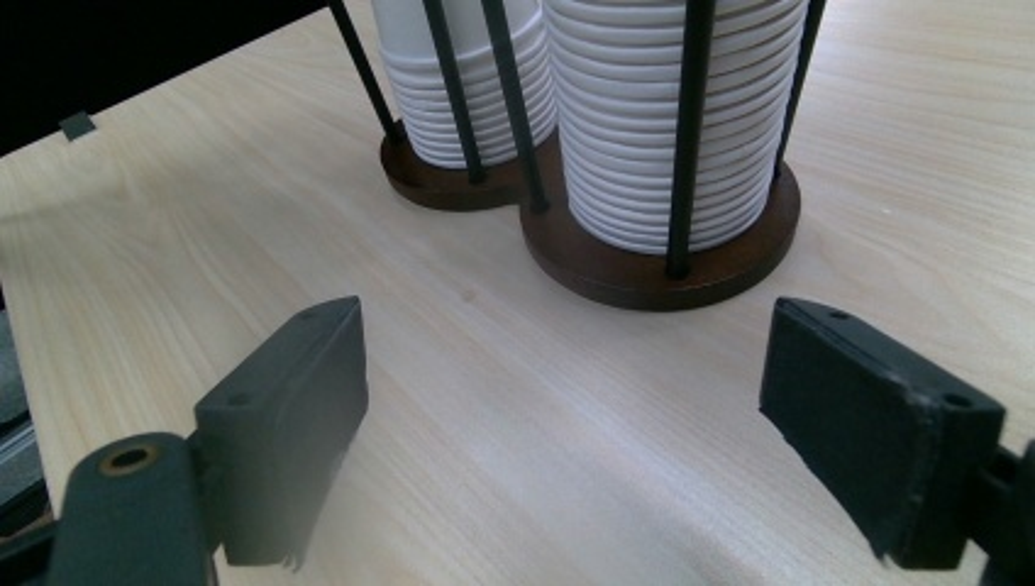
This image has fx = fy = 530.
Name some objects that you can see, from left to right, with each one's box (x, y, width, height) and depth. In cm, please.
- white paper cup: [381, 10, 166, 68]; 21.8 cm
- wooden cup holder: [381, 132, 420, 178]; 18.6 cm
- white paper cup: [383, 20, 166, 70]; 21.3 cm
- white paper cup: [393, 51, 159, 59]; 22.7 cm
- white paper cup: [395, 71, 159, 51]; 23.4 cm
- white paper cup: [408, 107, 149, 61]; 23.6 cm
- white paper cup: [410, 88, 147, 61]; 22.8 cm

